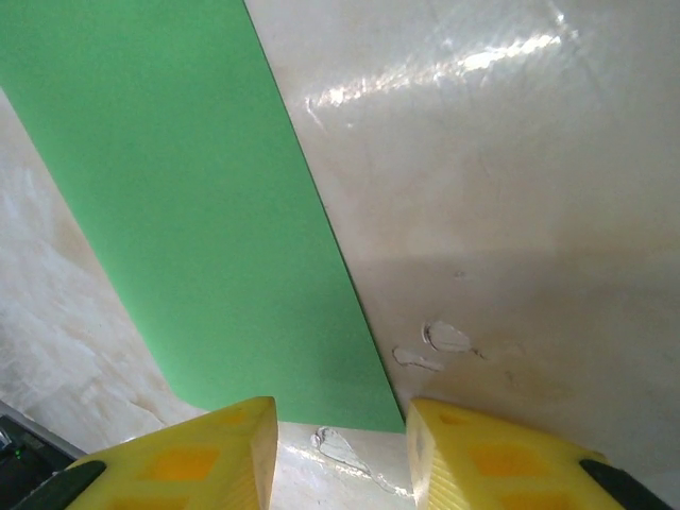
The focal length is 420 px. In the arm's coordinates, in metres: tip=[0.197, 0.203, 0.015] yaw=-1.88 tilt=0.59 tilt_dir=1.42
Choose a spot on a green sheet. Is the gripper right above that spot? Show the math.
Green sheet: pixel (147, 101)
Where the gripper would land: (360, 395)
Offset right in the picture ≈ -0.056 m
Offset up in the picture ≈ 0.061 m
Picture right, in the arm's axes = (cos(yaw), sin(yaw)) = (cos(-1.88), sin(-1.88)) = (-0.304, -0.953)
Picture up, in the arm's axes = (-sin(yaw), cos(yaw)) = (0.953, -0.304)
Move = offset right * picture right + offset up * picture up = -0.056 * (-0.304, -0.953) + 0.061 * (0.953, -0.304) = (0.075, 0.035) m
Goal = tip + move = (0.197, 0.203) + (0.075, 0.035) = (0.272, 0.238) m
Distance to move = sqrt(0.075^2 + 0.035^2) = 0.083 m
Lined up (within 0.02 m)? 0.083 >= 0.02, so no
